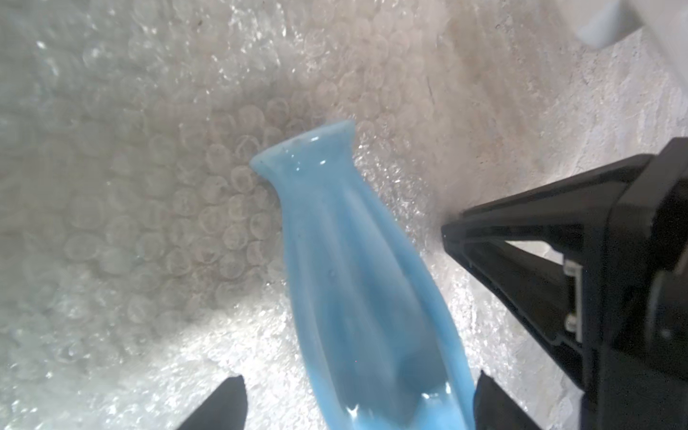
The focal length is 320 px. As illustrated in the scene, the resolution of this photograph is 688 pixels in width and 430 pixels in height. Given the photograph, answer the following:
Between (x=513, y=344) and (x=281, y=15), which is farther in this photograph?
(x=513, y=344)

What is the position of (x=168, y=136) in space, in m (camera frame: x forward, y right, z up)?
(0.112, -0.059, 0.025)

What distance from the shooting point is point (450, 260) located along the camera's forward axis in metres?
0.162

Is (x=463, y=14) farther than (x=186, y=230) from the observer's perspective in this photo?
Yes

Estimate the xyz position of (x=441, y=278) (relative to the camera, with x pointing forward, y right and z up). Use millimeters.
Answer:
(162, 50, -30)

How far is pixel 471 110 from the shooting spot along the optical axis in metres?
0.151

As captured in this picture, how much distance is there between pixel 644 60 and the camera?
0.192 m

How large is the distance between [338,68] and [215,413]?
11.2 cm

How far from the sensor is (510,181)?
0.167 metres

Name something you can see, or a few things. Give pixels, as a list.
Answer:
- small light-blue vase (363,291)

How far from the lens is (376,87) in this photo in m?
0.133

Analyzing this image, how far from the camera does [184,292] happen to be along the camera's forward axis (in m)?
0.122

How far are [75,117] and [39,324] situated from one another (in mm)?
62

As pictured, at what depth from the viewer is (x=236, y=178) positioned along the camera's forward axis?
0.121 metres

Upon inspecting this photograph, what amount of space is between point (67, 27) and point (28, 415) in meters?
0.115

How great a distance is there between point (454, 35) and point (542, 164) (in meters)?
0.087

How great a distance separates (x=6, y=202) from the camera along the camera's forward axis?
10.2 centimetres

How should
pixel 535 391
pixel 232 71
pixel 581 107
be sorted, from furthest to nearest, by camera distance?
pixel 535 391 > pixel 581 107 > pixel 232 71
